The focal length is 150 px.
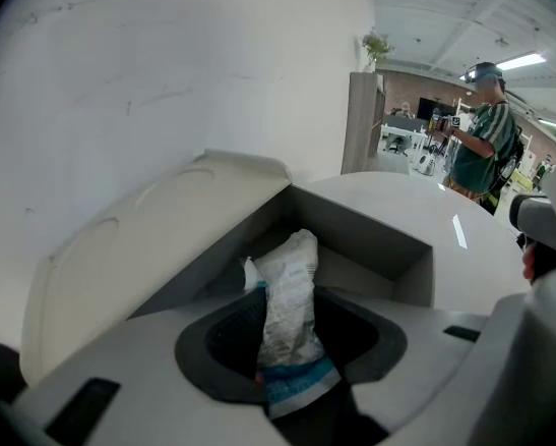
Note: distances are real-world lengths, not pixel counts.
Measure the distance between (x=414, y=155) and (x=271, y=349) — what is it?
3.890 m

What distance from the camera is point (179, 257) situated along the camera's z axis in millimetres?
77

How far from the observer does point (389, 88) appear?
93.77 inches

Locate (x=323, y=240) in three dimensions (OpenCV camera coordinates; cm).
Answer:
(4.5, 1.8, 14.6)

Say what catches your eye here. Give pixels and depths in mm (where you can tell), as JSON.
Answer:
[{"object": "crumpled white packet", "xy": [292, 295], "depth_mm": 92}, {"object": "person", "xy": [484, 141]}]

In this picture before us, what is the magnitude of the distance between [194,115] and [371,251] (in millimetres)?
263

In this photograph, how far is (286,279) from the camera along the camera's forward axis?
9.8 cm

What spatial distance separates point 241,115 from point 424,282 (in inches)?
12.29

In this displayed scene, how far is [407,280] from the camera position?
91mm

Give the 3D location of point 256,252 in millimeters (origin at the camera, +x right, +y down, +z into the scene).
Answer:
(-20, 28, 146)

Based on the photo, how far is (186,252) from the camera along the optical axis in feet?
0.261

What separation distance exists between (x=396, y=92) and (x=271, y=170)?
4.773 m

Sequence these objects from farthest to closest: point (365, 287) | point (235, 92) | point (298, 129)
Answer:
point (298, 129), point (235, 92), point (365, 287)

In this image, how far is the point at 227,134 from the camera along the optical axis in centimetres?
22.4

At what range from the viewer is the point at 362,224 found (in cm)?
10.7

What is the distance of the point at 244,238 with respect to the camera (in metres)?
0.136

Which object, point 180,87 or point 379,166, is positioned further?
point 379,166

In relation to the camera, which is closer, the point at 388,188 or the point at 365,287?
the point at 365,287
